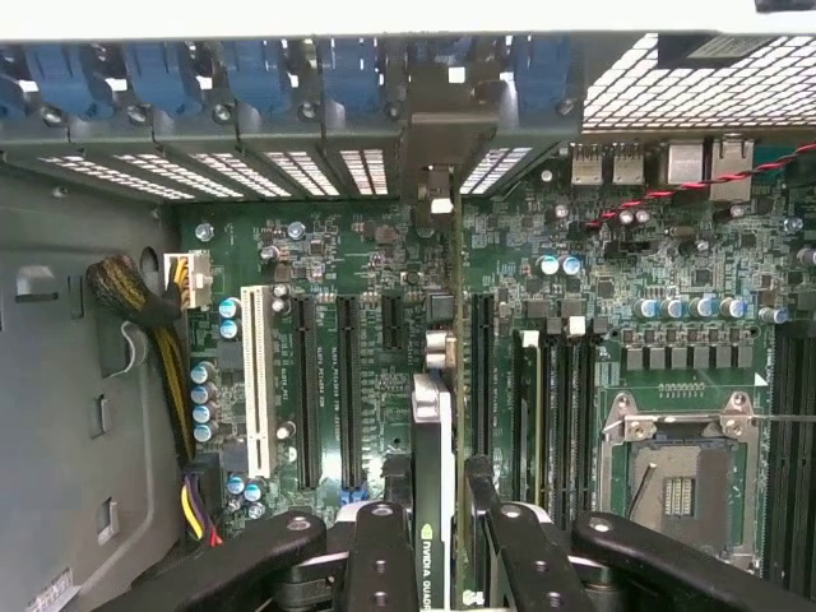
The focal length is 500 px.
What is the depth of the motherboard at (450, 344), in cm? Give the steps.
Physical size ≈ 27.6 cm
Endpoints: (189, 325), (774, 368)
Apparent size = √((774 − 189)² + (368 − 325)²) = 587 px
Depth = focal length × physical size / apparent size = 500 × 27.6 / 587 = 23.5 cm
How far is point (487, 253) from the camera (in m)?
0.230
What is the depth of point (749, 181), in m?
0.200
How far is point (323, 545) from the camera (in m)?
0.097
